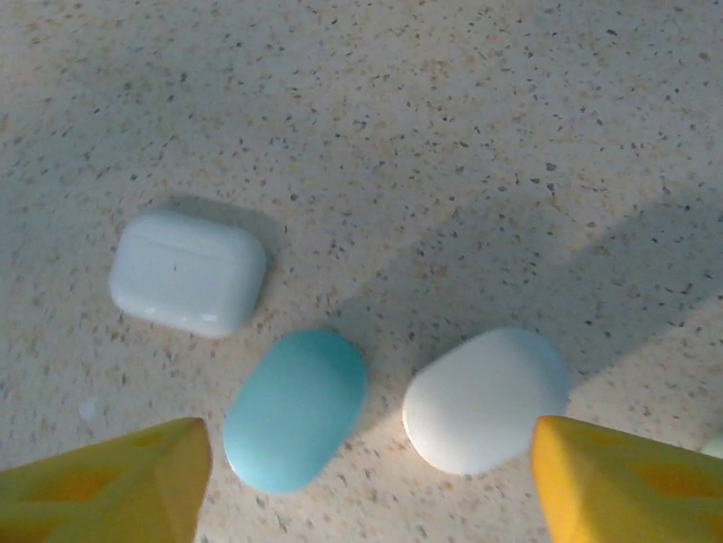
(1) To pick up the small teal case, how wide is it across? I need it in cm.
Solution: 4
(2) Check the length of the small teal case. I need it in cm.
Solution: 6
